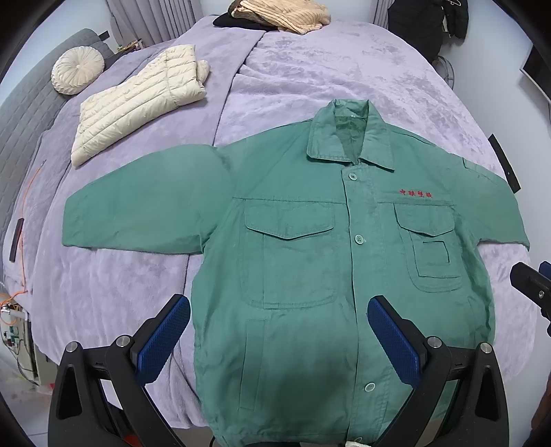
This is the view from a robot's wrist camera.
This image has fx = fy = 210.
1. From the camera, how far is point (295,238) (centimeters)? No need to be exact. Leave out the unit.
29
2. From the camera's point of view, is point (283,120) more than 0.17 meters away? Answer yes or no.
Yes
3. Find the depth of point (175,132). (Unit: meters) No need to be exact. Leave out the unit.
0.36
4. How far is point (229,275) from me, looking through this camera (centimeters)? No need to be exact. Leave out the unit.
27
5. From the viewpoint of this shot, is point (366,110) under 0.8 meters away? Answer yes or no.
Yes
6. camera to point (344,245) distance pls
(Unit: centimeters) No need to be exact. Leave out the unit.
29
